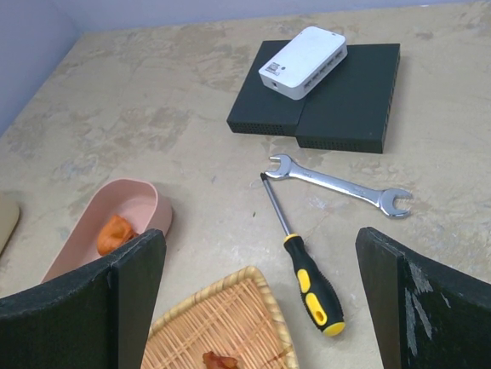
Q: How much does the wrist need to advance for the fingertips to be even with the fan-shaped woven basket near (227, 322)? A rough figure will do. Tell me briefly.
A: That'd be 58 millimetres.
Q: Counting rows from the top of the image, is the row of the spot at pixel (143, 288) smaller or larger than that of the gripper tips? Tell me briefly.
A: The row number is larger for the spot at pixel (143, 288).
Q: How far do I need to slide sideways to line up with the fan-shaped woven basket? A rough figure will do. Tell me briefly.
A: It's 33 millimetres to the left.
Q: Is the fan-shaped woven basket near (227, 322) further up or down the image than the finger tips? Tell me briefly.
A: In the image, the fan-shaped woven basket near (227, 322) appears further down.
